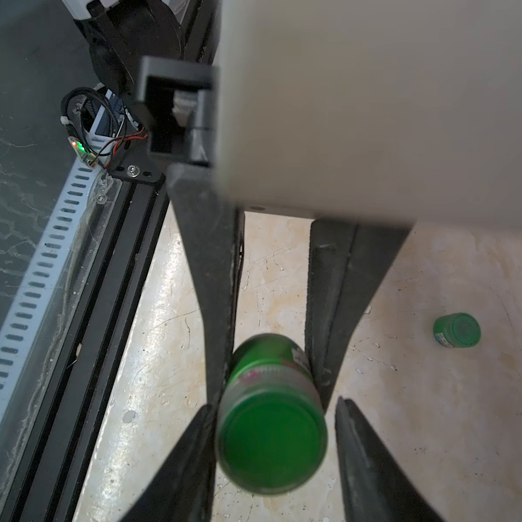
1. Using pixel coordinates with the origin at the top-left corner, does the green jar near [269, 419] have a larger x value than the lid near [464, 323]?
No.
2. Suppose someone at the camera is told the green jar is rightward of the lid. Were they told the truth?
No.
